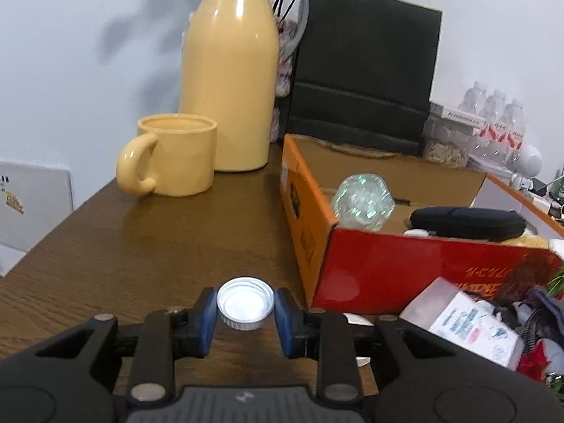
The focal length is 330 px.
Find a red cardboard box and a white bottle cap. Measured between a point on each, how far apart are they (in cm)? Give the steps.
Red cardboard box: pixel (422, 271), depth ≈ 20.0 cm
White bottle cap: pixel (245, 303), depth ≈ 13.8 cm
Gap across the image ≈ 12.1 cm
Depth gap = 20.0 - 13.8 = 6.2 cm
Total distance = √(gap across the image² + depth gap²) = √(12.1² + 6.2²) = 13.6 cm
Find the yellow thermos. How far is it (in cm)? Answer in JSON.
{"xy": [237, 77], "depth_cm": 39.3}
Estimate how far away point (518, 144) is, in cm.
55.1
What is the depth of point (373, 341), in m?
0.09
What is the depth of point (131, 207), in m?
0.33
